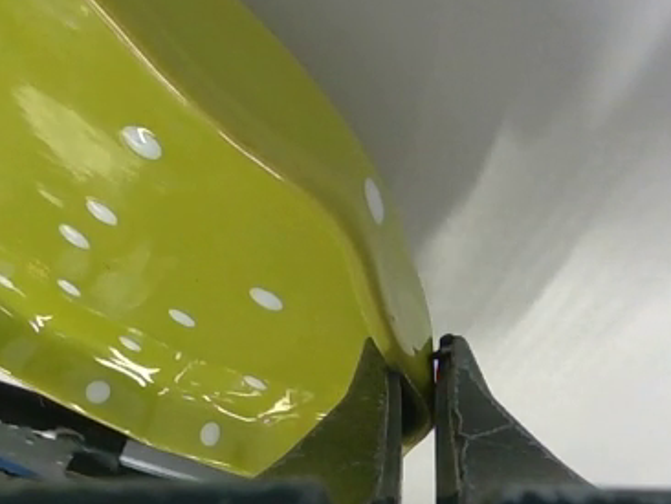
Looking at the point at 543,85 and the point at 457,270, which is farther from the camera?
the point at 457,270

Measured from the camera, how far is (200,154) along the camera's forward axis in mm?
145

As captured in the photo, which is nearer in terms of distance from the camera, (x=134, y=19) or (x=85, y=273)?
(x=134, y=19)

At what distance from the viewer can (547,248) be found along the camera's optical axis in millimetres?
166

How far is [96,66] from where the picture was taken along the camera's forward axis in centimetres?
13.8

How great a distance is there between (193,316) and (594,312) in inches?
4.17

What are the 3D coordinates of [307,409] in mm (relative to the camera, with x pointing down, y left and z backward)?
(44, 7, -201)

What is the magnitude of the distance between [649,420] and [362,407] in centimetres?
14.5

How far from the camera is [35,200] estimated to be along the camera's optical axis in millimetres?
189

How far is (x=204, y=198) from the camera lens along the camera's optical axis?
0.156 m

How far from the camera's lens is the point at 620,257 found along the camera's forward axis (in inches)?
6.34

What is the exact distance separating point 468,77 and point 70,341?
0.492ft

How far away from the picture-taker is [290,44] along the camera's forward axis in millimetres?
144

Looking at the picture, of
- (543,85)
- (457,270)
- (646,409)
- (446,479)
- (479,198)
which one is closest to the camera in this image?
(446,479)

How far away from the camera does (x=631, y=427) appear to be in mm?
216

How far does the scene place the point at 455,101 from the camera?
0.469 feet

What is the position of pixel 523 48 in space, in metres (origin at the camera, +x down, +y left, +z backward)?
(-0.037, -0.035, -0.129)

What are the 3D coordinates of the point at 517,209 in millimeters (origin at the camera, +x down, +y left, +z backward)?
(-10, -42, -160)

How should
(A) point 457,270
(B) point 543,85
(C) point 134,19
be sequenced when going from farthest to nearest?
(A) point 457,270
(B) point 543,85
(C) point 134,19

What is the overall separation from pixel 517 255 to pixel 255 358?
7.6 centimetres

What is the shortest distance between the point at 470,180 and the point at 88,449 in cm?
27.8

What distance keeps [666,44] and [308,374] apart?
11.8 centimetres

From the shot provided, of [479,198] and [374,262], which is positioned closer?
[374,262]
